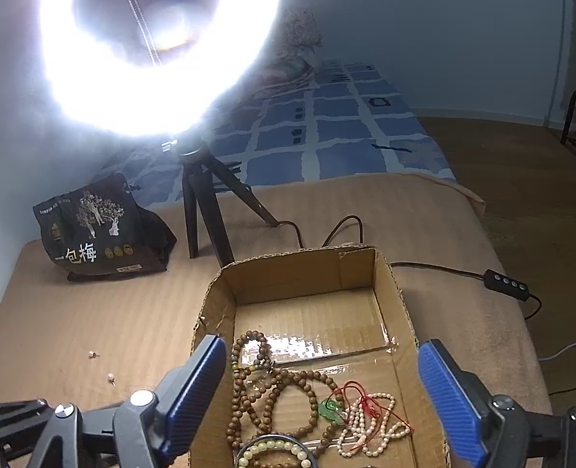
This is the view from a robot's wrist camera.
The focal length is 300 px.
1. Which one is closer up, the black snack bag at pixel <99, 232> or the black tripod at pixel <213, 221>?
the black tripod
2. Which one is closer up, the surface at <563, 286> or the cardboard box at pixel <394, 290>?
the cardboard box at pixel <394, 290>
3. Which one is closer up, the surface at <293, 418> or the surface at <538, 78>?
the surface at <293, 418>
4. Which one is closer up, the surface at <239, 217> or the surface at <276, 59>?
the surface at <239, 217>
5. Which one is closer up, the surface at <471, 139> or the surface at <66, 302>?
the surface at <66, 302>
